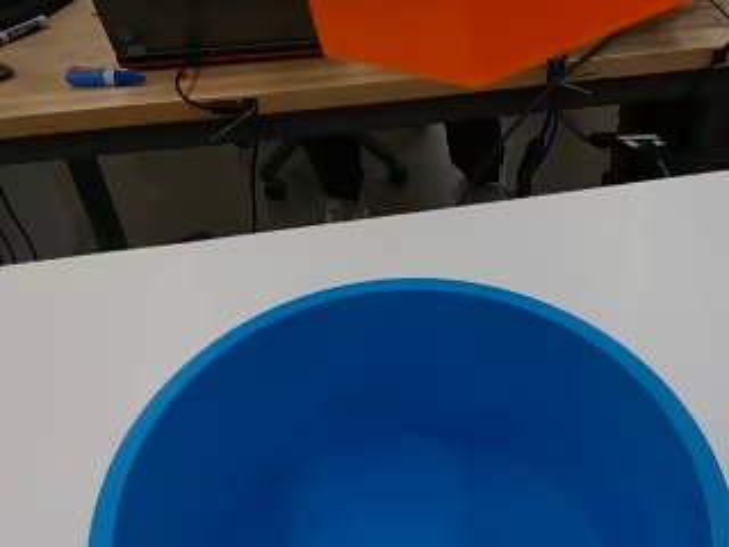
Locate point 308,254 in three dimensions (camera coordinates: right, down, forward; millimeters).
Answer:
(-37, -12, 438)

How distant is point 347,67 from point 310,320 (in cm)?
78.7

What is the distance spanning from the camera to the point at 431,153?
2.339 metres

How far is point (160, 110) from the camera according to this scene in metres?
0.936

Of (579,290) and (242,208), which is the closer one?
(579,290)

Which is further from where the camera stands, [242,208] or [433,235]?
[242,208]

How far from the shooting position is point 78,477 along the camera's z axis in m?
0.321

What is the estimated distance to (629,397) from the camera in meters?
0.219

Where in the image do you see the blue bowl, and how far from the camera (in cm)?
[408,420], 29.0 cm

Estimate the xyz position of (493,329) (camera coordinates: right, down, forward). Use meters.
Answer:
(0.045, 0.020, 0.249)

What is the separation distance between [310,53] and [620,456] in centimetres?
87.1

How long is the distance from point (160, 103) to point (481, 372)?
78.4 cm

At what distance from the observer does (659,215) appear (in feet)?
1.444

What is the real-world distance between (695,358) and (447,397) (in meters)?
0.149

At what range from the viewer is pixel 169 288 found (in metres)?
0.422

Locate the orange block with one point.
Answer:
(477,35)

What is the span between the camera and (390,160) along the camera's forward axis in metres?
2.198

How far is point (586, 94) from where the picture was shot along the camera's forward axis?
38.97 inches

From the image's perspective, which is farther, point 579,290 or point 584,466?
point 579,290
